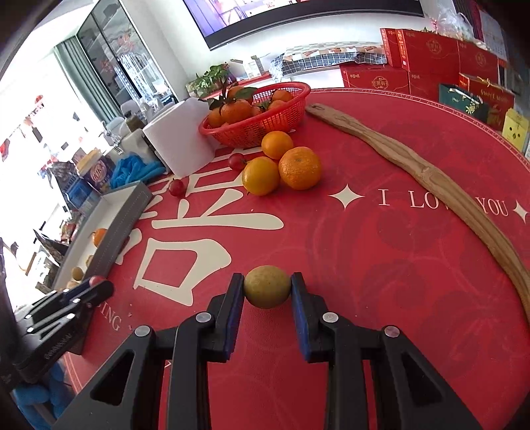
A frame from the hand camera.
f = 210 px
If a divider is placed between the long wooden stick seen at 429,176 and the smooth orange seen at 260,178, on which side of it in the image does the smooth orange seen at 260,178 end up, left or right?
left

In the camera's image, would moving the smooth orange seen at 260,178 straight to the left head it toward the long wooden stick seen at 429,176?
no

